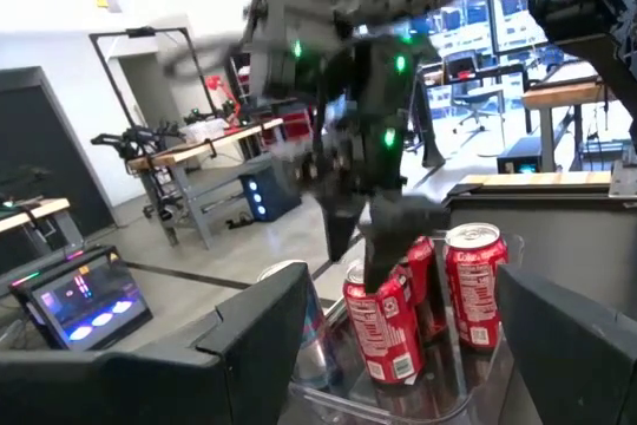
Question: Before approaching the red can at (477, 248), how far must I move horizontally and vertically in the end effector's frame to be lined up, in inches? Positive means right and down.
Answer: (+3.5, +3.8)

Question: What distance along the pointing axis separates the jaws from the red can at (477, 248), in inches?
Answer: 9.1

